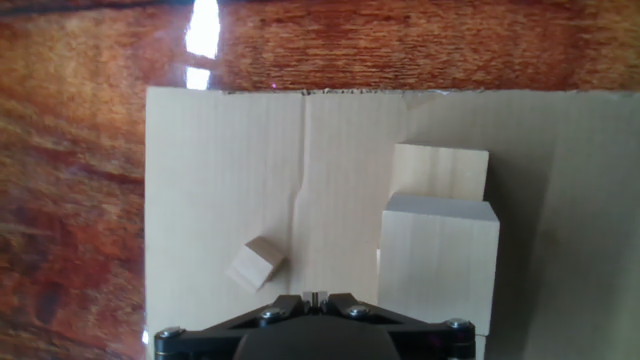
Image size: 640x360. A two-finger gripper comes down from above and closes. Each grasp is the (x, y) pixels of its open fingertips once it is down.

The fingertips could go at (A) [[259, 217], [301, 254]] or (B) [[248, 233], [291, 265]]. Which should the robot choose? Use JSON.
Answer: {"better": "B", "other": "slips"}

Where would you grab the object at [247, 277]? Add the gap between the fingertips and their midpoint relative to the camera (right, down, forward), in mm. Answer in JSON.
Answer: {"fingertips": [[236, 243], [285, 282]], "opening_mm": 54, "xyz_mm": [-53, 74, 384]}

